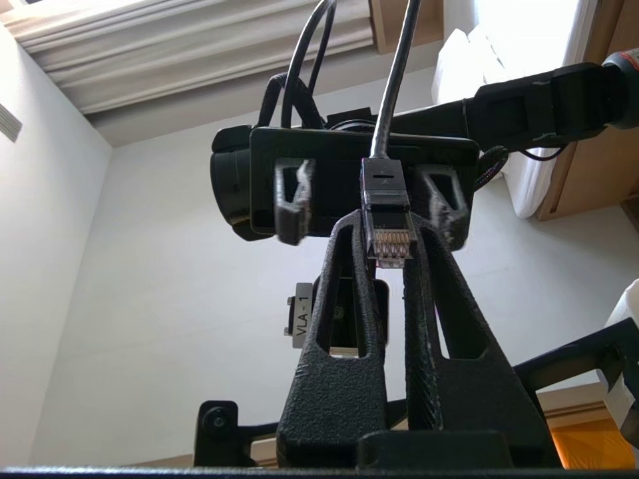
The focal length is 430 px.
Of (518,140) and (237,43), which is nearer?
(518,140)

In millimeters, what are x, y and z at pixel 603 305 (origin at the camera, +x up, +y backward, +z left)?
(-228, -1415, -977)

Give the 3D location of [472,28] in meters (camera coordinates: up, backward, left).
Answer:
(0.884, -1.756, -0.640)

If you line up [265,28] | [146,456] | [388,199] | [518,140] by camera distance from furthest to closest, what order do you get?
1. [265,28]
2. [146,456]
3. [518,140]
4. [388,199]

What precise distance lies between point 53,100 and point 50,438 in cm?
159.7

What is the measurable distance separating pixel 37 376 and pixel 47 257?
20.02 inches

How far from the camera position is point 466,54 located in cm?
172.4

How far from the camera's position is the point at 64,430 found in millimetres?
1658

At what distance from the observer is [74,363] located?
1.817 meters

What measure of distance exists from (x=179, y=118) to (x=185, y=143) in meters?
0.164

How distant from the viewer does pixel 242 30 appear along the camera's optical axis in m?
2.159

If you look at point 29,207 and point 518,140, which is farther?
point 29,207

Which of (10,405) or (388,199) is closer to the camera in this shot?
(388,199)

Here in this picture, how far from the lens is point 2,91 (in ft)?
6.488

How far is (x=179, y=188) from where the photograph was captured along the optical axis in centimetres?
227.2

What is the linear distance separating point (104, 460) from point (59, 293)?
0.798m

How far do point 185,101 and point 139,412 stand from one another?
5.363 feet

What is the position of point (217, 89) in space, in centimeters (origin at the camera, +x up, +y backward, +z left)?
(82.2, -239.8, 55.5)

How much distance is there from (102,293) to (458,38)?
1921 millimetres

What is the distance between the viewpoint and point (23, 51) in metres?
2.158

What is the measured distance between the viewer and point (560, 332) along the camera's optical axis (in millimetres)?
1402

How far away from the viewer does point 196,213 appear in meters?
2.132

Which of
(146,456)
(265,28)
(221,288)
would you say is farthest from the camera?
(265,28)
